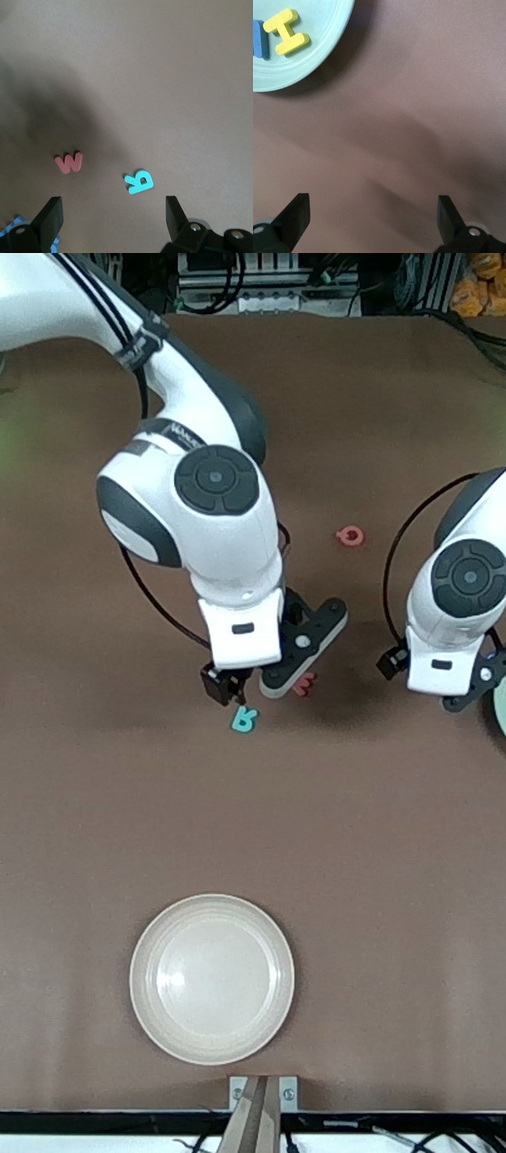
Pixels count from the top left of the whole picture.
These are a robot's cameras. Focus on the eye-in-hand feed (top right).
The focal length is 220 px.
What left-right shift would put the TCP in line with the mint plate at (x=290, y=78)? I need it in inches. Probably 2.8 inches left.
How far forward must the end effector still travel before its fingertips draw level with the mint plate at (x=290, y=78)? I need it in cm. Approximately 2.7 centimeters.
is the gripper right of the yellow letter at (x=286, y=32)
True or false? True.
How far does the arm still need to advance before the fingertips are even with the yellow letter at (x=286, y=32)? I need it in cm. About 2.9 centimeters.
